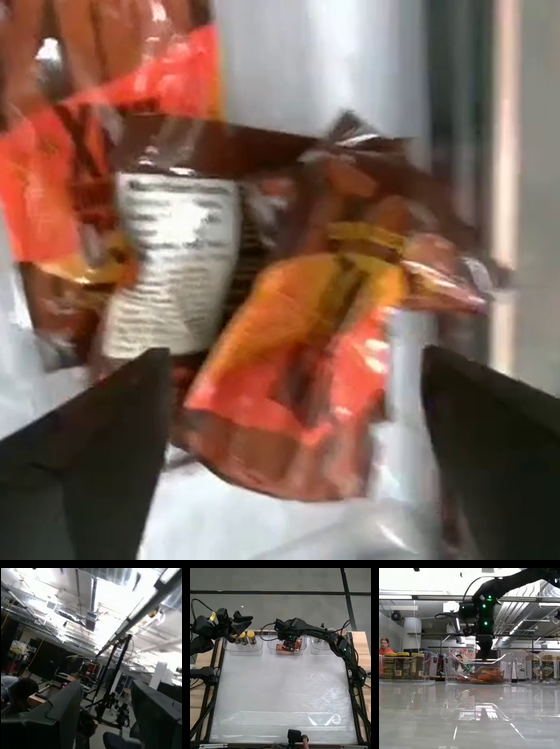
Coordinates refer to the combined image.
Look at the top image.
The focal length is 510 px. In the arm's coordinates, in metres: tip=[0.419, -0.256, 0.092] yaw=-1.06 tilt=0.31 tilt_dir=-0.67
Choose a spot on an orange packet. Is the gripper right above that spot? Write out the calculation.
Orange packet: at (290, 350)
Spot straight below the gripper: (252, 313)
Offset right in the image ≈ 0.012 m
Offset up in the image ≈ -0.012 m
Image right, in the arm's axes = (cos(yaw), sin(yaw)) = (cos(-1.06), sin(-1.06)) = (0.489, -0.872)
Image up, in the arm's axes = (-sin(yaw), cos(yaw)) = (0.872, 0.489)
Move = offset right × image right + offset up × image up = 0.012 × (0.489, -0.872) + (-0.012) × (0.872, 0.489) = (-0.005, -0.016) m
Target = tip + move = (0.419, -0.256) + (-0.005, -0.016) = (0.414, -0.272) m
Distance to move = √((-0.005)² + (-0.016)²) = 0.017 m
Lined up (within 0.02 m)? 0.017 < 0.02, so yes
